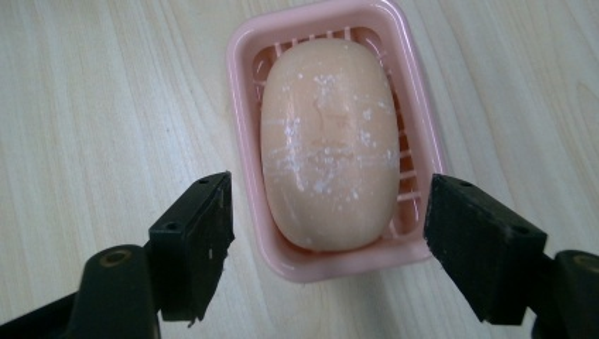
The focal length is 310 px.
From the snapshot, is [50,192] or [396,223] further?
[50,192]

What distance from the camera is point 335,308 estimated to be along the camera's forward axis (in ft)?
0.516

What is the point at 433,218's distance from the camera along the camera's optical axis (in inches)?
3.72

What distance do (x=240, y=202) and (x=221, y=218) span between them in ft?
0.259

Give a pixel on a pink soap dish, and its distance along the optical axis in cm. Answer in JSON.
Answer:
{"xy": [243, 64], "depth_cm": 14.0}

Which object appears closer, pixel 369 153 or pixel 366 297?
pixel 369 153

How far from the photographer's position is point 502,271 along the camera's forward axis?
2.64 inches

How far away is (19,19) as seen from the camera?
18.9 cm

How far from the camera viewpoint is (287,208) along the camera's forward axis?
0.126m

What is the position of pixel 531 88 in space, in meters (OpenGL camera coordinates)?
(0.123, 0.043, -0.161)

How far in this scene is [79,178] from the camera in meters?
0.175

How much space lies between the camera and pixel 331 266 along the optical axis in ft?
0.420

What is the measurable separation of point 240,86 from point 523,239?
0.117 metres

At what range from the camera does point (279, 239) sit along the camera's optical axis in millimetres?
133

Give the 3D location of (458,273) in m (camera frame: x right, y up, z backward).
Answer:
(0.043, -0.028, -0.082)

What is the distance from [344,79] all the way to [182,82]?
0.101 metres

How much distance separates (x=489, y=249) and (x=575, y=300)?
0.018 meters

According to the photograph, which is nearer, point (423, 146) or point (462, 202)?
point (462, 202)
